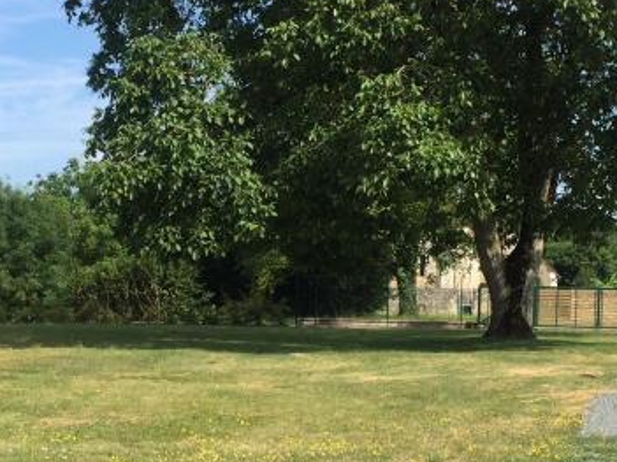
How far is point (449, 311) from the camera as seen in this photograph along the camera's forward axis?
4735cm

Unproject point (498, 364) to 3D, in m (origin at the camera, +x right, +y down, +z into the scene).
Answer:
(3.16, 2.23, 19.96)

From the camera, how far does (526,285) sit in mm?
27436

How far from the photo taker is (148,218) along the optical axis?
876 inches

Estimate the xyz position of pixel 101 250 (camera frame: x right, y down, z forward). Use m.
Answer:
(-8.02, 0.75, 45.94)

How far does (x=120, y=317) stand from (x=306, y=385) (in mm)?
25101

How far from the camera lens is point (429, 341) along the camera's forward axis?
27.9m

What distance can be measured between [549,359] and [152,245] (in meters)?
7.54

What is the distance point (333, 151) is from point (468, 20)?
3475mm

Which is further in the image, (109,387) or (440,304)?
(440,304)

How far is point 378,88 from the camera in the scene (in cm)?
2091

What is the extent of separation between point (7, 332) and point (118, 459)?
20.2 m

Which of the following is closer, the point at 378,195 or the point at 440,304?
the point at 378,195

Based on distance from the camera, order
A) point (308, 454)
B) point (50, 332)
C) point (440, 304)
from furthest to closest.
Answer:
1. point (440, 304)
2. point (50, 332)
3. point (308, 454)

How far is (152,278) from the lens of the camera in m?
40.4

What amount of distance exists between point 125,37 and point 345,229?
5.88 m

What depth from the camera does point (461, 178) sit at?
20855 mm

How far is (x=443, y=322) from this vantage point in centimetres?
4206

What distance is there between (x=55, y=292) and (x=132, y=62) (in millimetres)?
28349

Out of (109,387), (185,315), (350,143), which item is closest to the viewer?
(109,387)

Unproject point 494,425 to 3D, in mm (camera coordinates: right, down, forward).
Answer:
(1846, 1936, 11814)

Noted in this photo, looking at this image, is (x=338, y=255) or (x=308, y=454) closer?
(x=308, y=454)

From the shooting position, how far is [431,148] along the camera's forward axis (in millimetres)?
19843
